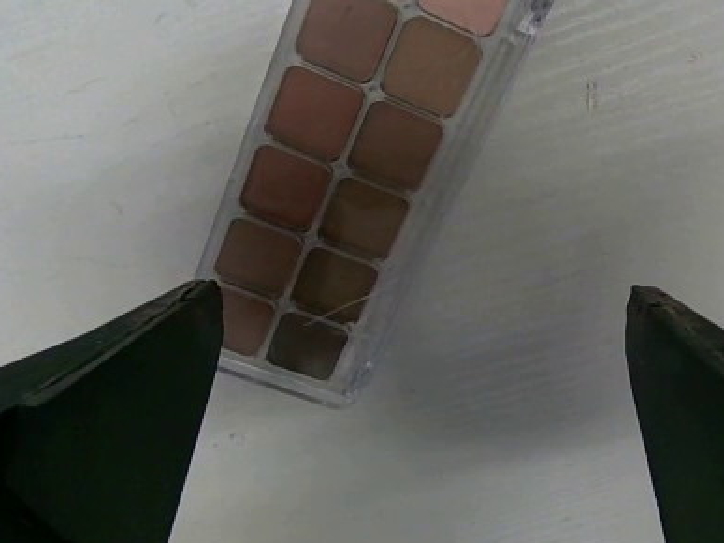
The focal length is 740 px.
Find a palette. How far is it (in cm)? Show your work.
Position in the image: (419, 8)
Edge pixels: (259, 101), (454, 196)
Apparent span = √((454 − 259)² + (196 − 101)²) = 217 px
Physical span ≈ 5.3 cm
Depth = focal length × physical span ÷ apparent span = 740 × 5.3 ÷ 217 = 18.1 cm
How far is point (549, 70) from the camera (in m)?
0.176
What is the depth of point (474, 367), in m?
0.212
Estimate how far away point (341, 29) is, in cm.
16.7
